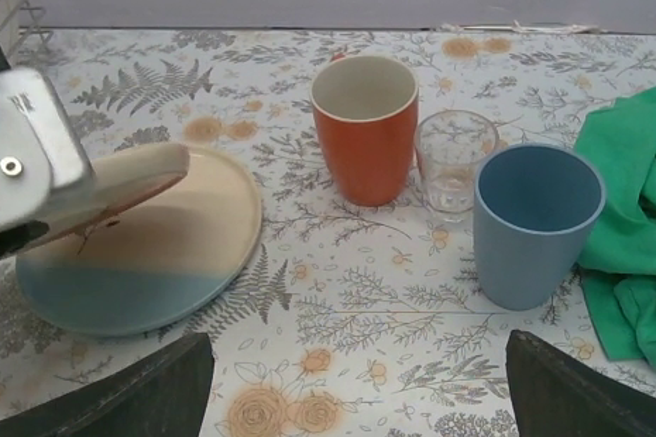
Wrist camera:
**Question:** Which way should the wrist camera pan, left or right, to push the blue cup located at (539, 193) out of the image soonest?
**Answer:** left

**Question:** Which way in the image should the orange mug located at (364, 95) be dragged so it ends up nearer the blue cup located at (539, 193), left or right?
**Answer:** right

**Question:** Which is nearer to bumping into the bottom border of the picture: the orange mug located at (364, 95) or the blue cup located at (539, 193)?
**Answer:** the blue cup

